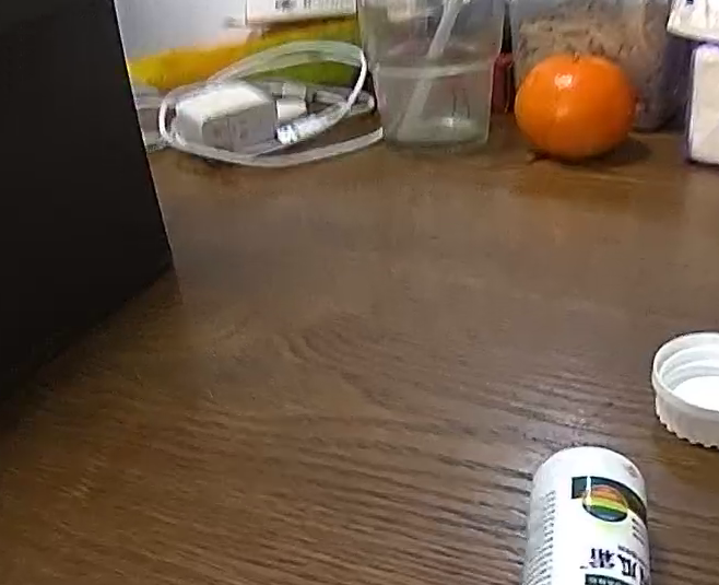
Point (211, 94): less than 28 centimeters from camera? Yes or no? no
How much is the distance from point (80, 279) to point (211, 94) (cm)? Around 22.0 centimeters.
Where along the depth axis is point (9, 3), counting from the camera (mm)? The depth is 271 millimeters.
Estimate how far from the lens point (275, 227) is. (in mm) 395 millimeters or so.
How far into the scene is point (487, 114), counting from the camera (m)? 0.464 meters from the camera.
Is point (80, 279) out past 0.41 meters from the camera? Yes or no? no
